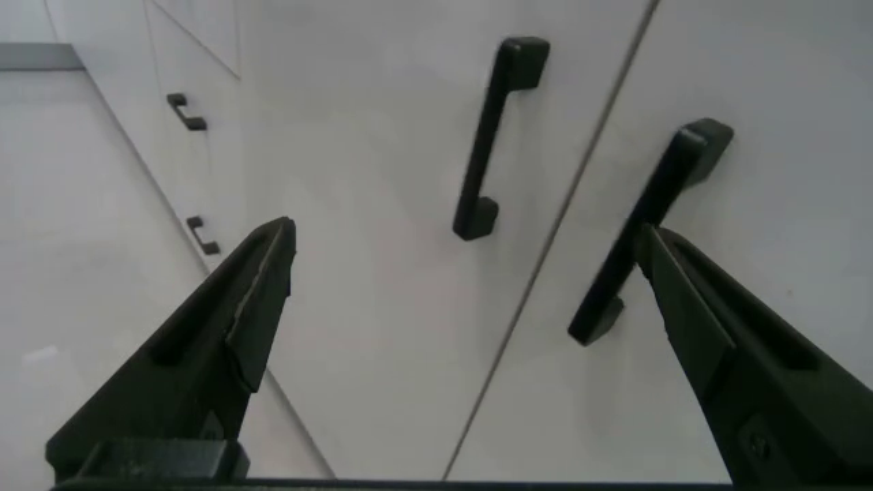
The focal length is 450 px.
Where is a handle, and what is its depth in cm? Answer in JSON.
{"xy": [701, 138], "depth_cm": 14.6}
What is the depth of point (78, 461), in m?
0.06
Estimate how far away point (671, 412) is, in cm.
19.8
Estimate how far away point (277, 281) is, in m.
0.11
